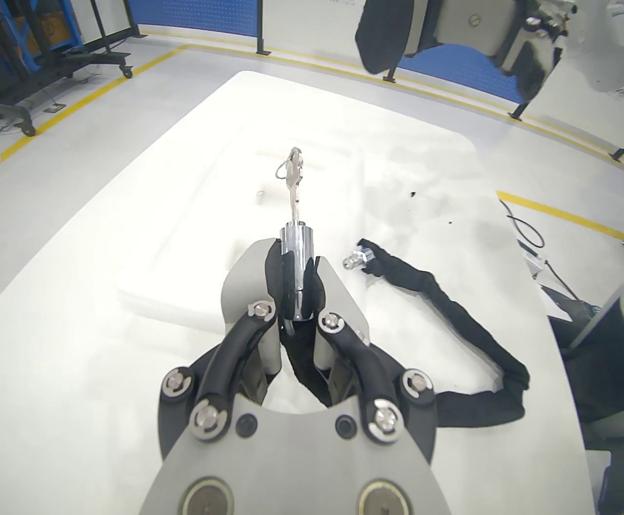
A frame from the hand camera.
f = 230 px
**Question:** Depth-wise, which is further back, the key at <295, 184> or the spot at pixel <44, 239>?
**Answer:** The spot at pixel <44, 239>.

**Question:** At what distance from the camera does the spot at pixel <347, 207> appear?
**Answer:** About 277 mm.

**Question:** How much distance separates the camera from the chrome lock barrel at <299, 252>?
**Answer:** About 119 mm.

**Question:** Estimate how far the spot at pixel <347, 207> lies from the chrome lock barrel at <299, 252> in the physical scene.
**Answer:** About 179 mm.

